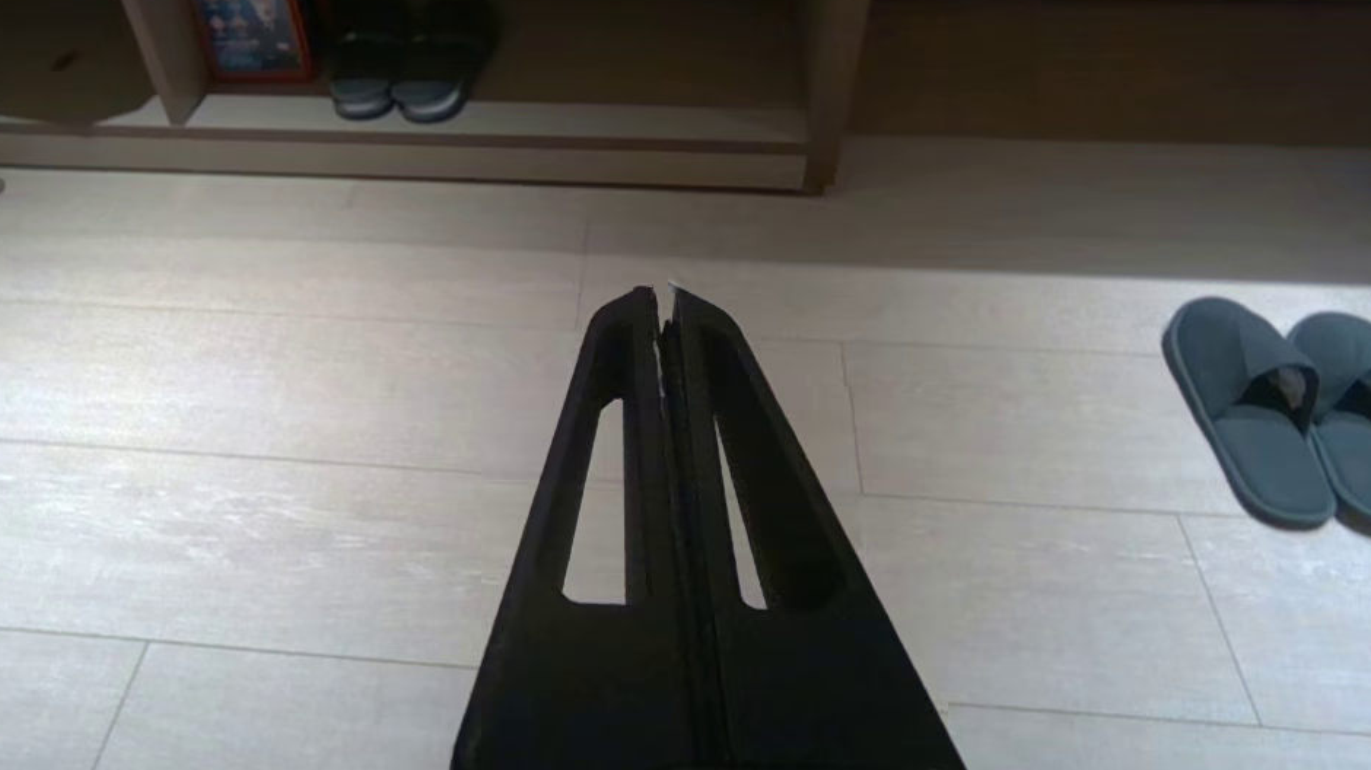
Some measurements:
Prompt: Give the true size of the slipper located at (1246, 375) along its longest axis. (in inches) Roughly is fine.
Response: 10 in

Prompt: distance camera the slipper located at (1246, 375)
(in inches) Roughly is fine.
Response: 36 in

